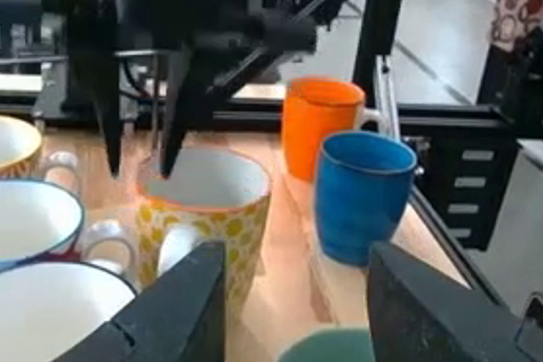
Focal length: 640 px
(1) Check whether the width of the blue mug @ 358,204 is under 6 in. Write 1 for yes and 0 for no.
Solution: 1
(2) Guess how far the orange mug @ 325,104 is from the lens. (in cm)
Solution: Approximately 66.7 cm.
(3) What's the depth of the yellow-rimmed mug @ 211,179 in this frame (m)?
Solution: That's 0.476 m.
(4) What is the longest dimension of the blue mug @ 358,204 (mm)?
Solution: I make the blue mug @ 358,204 about 123 mm.
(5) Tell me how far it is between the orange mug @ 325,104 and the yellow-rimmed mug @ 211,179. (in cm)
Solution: Just about 23.1 cm.
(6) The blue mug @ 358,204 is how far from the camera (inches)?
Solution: The camera is 21.6 in from the blue mug @ 358,204.
